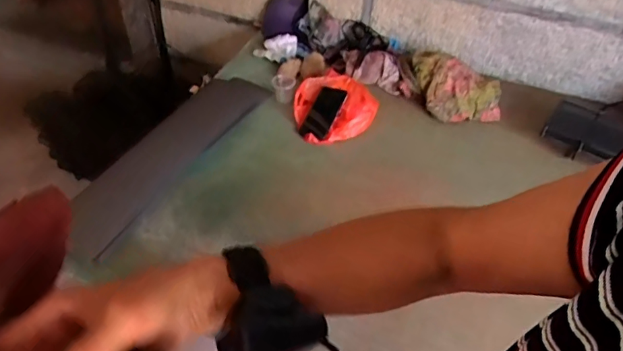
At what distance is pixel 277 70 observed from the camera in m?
1.313

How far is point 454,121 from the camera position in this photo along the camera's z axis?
124.9 cm

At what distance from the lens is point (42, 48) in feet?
6.123

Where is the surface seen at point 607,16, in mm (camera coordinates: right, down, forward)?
(817, -438, 1366)

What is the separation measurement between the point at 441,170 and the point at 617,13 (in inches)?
27.41

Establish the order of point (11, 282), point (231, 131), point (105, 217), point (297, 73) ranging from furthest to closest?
point (297, 73), point (231, 131), point (105, 217), point (11, 282)

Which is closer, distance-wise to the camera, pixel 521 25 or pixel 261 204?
pixel 261 204

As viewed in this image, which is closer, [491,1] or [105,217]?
[105,217]

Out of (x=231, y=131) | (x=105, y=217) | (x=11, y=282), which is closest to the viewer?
(x=11, y=282)

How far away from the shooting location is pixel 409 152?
121.2cm

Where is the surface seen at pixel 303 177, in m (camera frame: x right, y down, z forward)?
(-0.020, 0.005, 1.152)

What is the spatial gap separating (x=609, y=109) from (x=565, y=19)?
0.274 metres

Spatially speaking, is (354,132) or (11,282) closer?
(11,282)

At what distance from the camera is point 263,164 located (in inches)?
45.24

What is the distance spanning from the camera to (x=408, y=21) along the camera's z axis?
1376mm

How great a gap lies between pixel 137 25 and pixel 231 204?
2.831 feet

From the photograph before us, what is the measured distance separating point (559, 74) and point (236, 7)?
934 mm

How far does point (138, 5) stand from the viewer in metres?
1.552

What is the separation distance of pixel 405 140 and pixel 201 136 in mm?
484

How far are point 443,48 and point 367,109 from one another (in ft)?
1.025

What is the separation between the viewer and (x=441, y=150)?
3.967 feet

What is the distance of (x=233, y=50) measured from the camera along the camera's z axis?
1.515 metres

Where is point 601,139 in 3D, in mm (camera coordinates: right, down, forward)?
(692, -86, 1184)
